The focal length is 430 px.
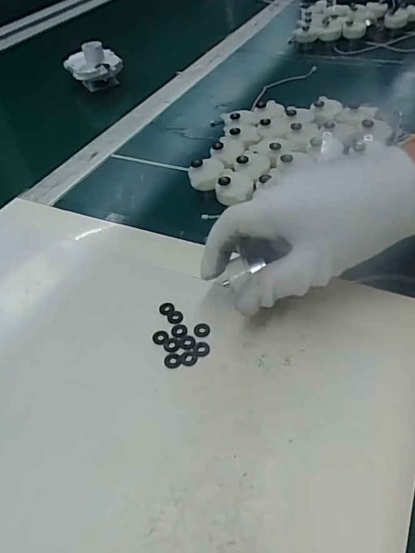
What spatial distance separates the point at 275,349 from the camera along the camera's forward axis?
26.8 centimetres

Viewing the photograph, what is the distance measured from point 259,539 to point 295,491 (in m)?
0.03

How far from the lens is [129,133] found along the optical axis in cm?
48.3

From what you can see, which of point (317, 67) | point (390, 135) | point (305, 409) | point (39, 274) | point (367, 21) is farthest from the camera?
point (367, 21)

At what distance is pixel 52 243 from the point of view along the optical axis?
36.3 cm

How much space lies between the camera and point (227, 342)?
10.85 inches

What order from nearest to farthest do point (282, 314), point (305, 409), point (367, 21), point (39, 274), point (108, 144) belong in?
1. point (305, 409)
2. point (282, 314)
3. point (39, 274)
4. point (108, 144)
5. point (367, 21)

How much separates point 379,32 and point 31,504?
692 millimetres

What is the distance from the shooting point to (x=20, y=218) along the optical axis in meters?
0.39

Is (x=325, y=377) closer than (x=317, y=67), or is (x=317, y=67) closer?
(x=325, y=377)

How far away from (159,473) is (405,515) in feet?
0.39

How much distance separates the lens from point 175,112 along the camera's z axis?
0.52 m

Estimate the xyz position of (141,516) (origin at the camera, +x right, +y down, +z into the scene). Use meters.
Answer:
(-0.032, 0.117, 0.207)

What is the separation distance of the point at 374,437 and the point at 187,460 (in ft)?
0.32

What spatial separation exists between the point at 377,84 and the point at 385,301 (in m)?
0.35

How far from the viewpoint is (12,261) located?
1.143 ft

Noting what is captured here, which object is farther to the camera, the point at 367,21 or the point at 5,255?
the point at 367,21

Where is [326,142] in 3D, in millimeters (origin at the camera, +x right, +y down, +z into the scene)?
(105, -119, 378)

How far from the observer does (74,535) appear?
203 mm

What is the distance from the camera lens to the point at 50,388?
26.5cm

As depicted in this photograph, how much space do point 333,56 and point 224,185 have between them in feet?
1.19

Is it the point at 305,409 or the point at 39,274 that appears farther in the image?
the point at 39,274

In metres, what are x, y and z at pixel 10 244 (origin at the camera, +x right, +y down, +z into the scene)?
(-0.168, -0.027, 0.364)
